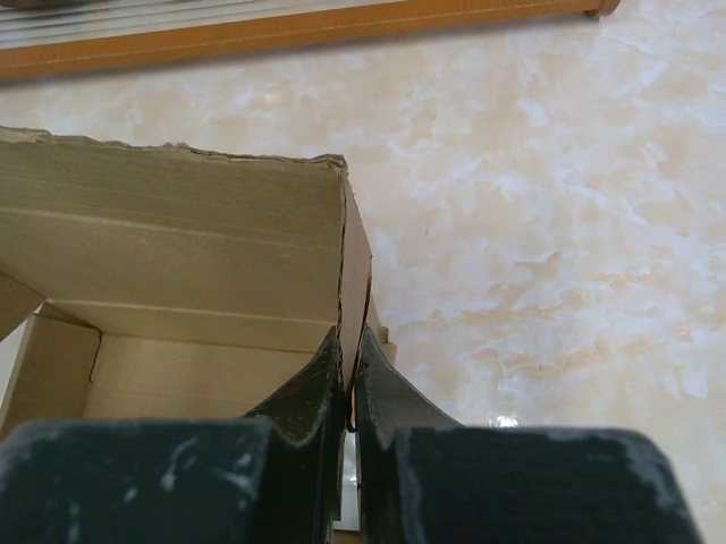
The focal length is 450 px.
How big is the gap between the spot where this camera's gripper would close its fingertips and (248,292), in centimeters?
5.9

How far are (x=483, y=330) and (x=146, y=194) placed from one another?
0.19 metres

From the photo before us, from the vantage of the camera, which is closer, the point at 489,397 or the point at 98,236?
the point at 98,236

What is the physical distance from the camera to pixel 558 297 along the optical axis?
0.844 feet

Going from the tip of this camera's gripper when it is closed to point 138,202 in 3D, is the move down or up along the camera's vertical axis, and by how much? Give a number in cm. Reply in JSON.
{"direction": "up", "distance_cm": 4.2}

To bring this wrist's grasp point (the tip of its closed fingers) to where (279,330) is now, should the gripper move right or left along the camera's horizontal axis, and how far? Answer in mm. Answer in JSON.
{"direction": "left", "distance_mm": 38}

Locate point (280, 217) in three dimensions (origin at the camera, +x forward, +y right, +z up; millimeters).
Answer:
(130, -24, 17)

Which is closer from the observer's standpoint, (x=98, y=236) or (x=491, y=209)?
(x=98, y=236)

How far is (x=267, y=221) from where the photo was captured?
0.13 metres

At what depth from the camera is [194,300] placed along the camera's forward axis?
203mm

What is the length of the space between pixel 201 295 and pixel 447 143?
18.6 cm

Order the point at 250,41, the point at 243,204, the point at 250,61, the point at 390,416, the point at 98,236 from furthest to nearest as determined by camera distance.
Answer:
the point at 250,61 → the point at 250,41 → the point at 98,236 → the point at 243,204 → the point at 390,416

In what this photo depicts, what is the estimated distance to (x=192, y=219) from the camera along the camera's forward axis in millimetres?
137

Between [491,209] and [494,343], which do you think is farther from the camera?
[491,209]

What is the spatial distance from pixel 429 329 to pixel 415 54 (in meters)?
0.20

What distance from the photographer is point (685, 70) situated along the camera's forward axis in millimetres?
296

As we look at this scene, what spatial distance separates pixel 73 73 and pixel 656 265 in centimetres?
42.3

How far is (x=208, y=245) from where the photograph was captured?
0.497 feet

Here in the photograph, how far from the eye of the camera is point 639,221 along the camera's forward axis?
0.877 ft

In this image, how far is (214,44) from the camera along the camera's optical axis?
0.30 m

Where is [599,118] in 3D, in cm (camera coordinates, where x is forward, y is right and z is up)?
(29.0, 15.6, 10.4)

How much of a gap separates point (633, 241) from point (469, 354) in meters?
0.12

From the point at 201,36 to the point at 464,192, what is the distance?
0.21 m

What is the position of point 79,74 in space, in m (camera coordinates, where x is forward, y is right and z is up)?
(0.329, -0.212, 0.151)

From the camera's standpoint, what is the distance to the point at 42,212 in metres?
0.15

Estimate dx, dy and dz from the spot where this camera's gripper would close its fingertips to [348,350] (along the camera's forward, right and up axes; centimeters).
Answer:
(-3.1, 0.0, 0.0)

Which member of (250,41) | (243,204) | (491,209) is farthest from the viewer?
(250,41)
